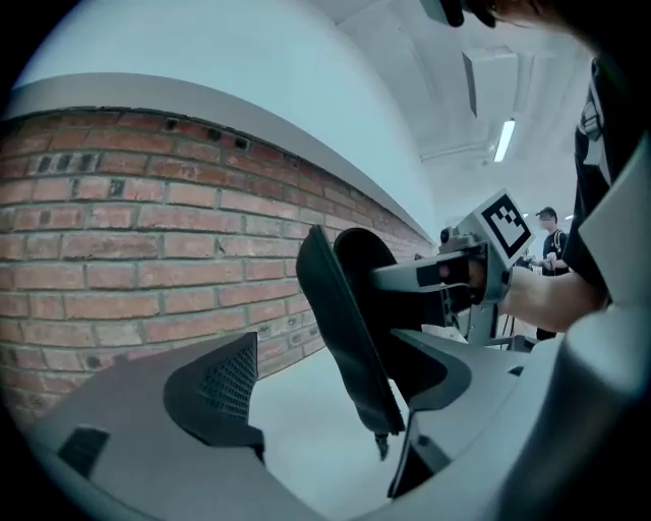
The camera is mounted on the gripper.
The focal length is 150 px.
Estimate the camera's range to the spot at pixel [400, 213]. 1045 mm
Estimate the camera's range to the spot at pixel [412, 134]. 1935 mm
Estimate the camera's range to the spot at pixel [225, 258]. 327 mm
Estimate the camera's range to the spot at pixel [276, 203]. 429 mm
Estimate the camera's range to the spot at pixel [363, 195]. 817 mm
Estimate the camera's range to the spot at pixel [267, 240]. 409 mm
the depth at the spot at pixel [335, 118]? 405 mm
